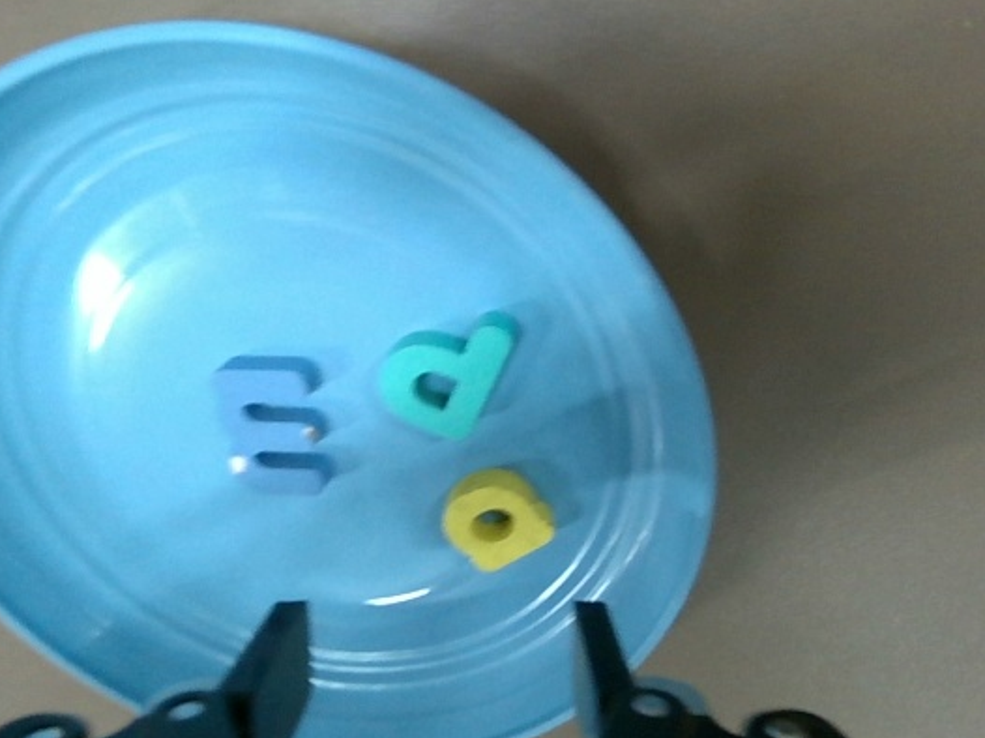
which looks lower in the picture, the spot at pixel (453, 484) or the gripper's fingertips the gripper's fingertips
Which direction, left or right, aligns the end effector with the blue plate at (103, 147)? left
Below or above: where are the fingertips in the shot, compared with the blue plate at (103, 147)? below
